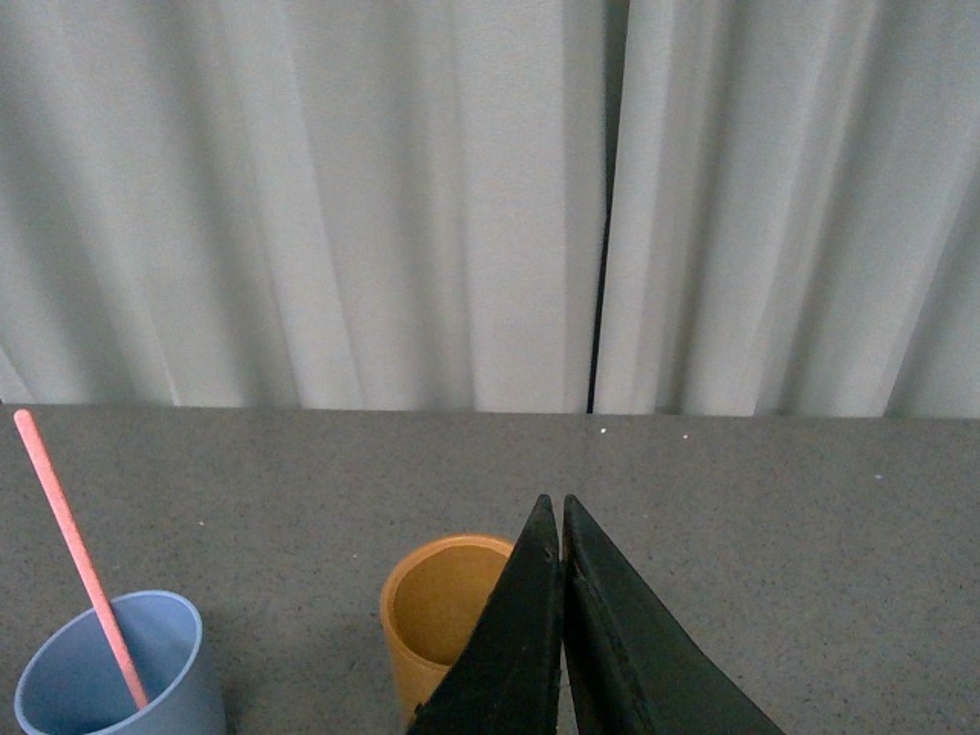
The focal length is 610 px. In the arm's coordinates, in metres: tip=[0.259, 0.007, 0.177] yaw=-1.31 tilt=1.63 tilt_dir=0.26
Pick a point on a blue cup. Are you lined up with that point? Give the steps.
Blue cup: at (72, 692)
Going straight down, the gripper lands: below the picture
Gap right in the picture: about -0.225 m
Gap up in the picture: about 0.119 m
Picture right, in the arm's axes = (cos(yaw), sin(yaw)) = (cos(-1.31), sin(-1.31)) = (0.258, -0.966)
Picture up, in the arm's axes = (-sin(yaw), cos(yaw)) = (0.966, 0.258)
Move = gap right * picture right + gap up * picture up = -0.225 * (0.258, -0.966) + 0.119 * (0.966, 0.258) = (0.057, 0.248) m
New position = tip + move = (0.259, 0.007) + (0.057, 0.248) = (0.316, 0.255) m
Distance to move = sqrt(0.057^2 + 0.248^2) = 0.254 m
Lined up (within 0.02 m)? 0.254 >= 0.02, so no
